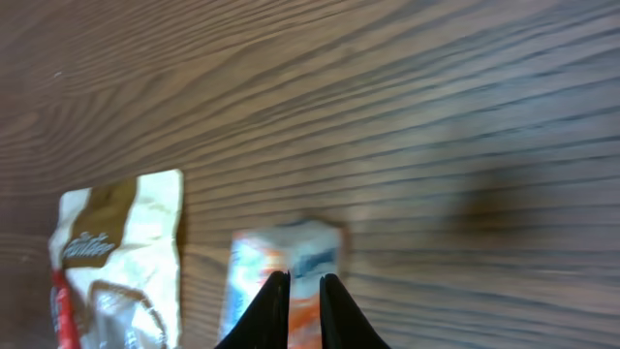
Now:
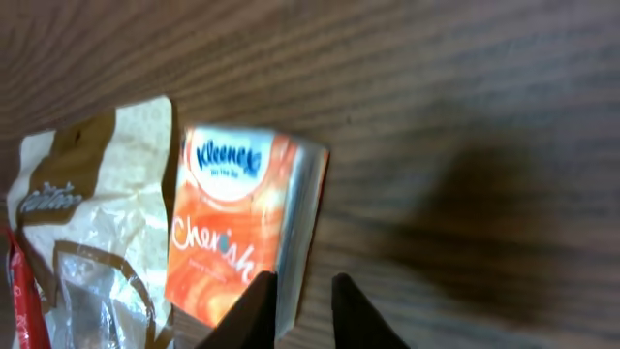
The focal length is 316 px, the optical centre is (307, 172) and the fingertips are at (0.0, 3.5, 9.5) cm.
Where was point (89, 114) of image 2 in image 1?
[116, 177]
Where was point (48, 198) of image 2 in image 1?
[86, 245]
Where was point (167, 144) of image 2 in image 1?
[178, 206]
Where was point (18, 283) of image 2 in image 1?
[64, 313]
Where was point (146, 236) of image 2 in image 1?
[162, 275]
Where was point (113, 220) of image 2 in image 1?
[137, 264]
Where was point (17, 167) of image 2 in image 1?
[58, 217]
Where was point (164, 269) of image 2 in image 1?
[175, 301]
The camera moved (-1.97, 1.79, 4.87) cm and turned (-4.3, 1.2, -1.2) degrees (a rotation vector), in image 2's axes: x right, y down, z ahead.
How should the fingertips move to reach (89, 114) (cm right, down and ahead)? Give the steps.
Same point in image 1: (116, 177)
Lens distortion: small
Corrected for the turn = (116, 177) rotated by (4.3, -1.2, 1.2) degrees = (107, 149)
Disparity in y = 149 - 114 = 35 px
Pixels from centre = 149 - 172 = -23 px
Depth = (focal length · move down - pixels from centre · move ahead) / disparity = (316 · 1.79 - (-23) · 4.87) / 35 = (565.64 - (-112.01)) / 35 = 677.65 / 35 = 19.4 cm
Right of the camera ≈ -13.6 cm
Down from the camera ≈ -3.6 cm
Offset = (right, down, depth) - fingertips = (-13.6, -3.6, 19.4) - (0.0, 3.5, 9.5) = (-13.6, -7.1, 9.9) cm
Is that point where the fingertips would close? no
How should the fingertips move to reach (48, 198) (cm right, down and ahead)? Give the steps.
Same point in image 1: (86, 245)
Lens distortion: small
Corrected for the turn = (86, 245) rotated by (4.3, -1.2, 1.2) degrees = (78, 217)
Disparity in x = 78 - 48 = 30 px
Pixels from centre = 78 - 307 = -229 px
Depth = (focal length · move right - pixels from centre · move ahead) / disparity = (316 · (-1.97) - (-229) · 4.87) / 30 = (-622.52 - (-1115.23)) / 30 = 492.71 / 30 = 16.4 cm
Right of the camera ≈ -13.6 cm
Down from the camera ≈ 1.4 cm
Offset = (right, down, depth) - fingertips = (-13.6, 1.4, 16.4) - (0.0, 3.5, 9.5) = (-13.6, -2.1, 6.9) cm
Is that point where the fingertips would close? no
